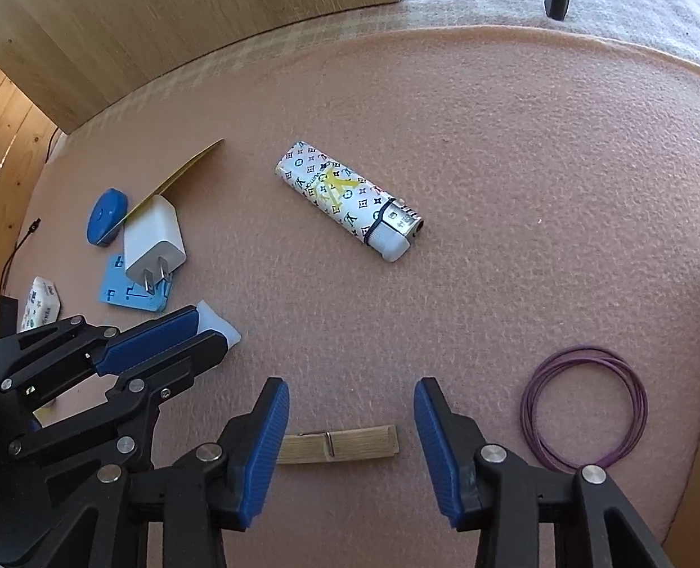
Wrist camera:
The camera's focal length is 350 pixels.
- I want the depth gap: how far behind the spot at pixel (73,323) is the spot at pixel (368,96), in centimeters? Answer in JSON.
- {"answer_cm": 4.1}
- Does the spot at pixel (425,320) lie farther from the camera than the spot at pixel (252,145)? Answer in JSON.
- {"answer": false}
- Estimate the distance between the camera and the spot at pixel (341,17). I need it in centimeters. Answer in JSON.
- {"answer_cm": 20.8}
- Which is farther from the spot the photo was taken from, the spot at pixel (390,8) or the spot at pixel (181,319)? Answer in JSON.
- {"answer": "spot at pixel (390,8)"}
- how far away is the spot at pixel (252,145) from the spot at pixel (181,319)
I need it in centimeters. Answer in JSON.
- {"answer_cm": 11.1}
